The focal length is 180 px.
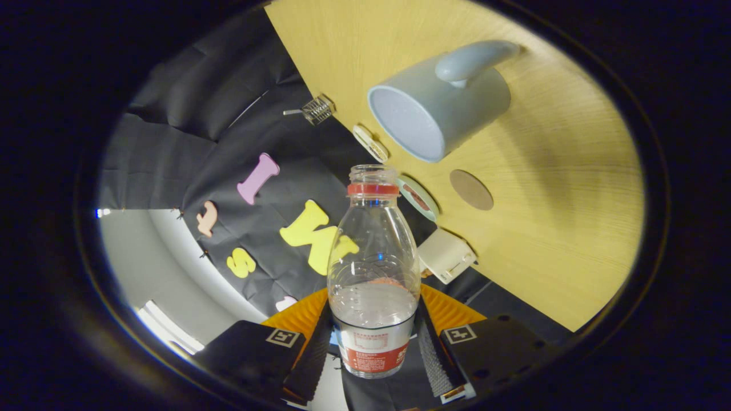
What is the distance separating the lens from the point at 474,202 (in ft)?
1.042

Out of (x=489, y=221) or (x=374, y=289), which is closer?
(x=374, y=289)

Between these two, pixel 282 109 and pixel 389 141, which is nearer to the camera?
pixel 389 141

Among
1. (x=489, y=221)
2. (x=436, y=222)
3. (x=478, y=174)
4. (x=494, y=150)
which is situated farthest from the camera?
(x=436, y=222)

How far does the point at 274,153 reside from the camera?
797mm

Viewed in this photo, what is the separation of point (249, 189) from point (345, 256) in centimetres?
93.4

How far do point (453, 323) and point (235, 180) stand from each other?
108.0 cm

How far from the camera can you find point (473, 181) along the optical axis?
26.7 centimetres

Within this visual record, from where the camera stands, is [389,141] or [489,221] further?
[389,141]

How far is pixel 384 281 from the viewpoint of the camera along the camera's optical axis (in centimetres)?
9.5

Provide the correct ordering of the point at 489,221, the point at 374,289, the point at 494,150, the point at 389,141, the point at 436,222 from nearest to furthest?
1. the point at 374,289
2. the point at 494,150
3. the point at 489,221
4. the point at 389,141
5. the point at 436,222

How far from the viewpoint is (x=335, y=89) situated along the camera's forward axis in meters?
0.344

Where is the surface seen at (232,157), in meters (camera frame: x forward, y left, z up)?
(0.776, 0.777, 0.326)

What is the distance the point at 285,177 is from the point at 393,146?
1.974 ft

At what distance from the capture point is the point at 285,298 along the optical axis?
2.677 ft

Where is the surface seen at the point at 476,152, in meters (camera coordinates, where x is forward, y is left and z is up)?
(0.206, -0.141, 0.086)

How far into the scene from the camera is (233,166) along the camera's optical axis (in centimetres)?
78.0

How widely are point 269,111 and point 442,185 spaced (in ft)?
3.310

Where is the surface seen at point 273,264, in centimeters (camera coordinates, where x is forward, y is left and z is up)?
(81.8, 50.4, -33.5)

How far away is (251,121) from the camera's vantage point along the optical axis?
2.536ft

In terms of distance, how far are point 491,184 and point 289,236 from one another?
2.755ft

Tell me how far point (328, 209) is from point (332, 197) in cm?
6.4

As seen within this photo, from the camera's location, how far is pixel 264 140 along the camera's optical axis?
31.08 inches
